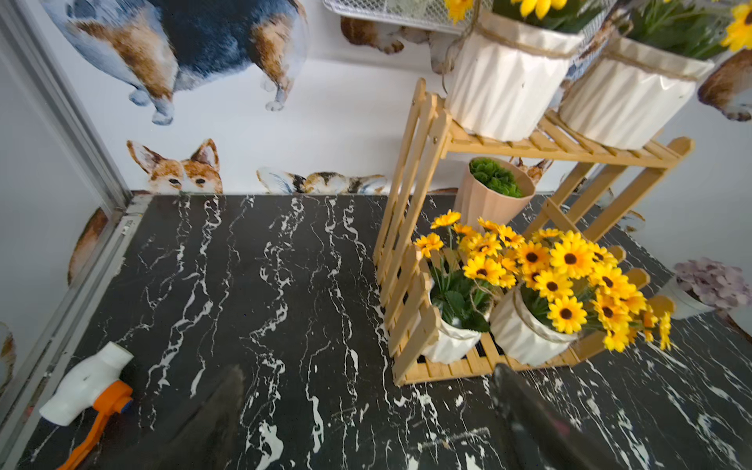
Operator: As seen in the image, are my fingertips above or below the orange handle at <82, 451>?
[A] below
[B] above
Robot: [B]
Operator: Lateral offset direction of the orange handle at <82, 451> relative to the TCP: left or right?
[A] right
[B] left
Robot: [B]
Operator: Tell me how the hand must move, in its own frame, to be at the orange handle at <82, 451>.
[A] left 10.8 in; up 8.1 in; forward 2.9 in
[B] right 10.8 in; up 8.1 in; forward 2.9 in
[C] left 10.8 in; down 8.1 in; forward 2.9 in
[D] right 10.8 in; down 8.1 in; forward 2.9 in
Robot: [C]
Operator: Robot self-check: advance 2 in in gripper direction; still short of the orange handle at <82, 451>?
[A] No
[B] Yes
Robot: [B]
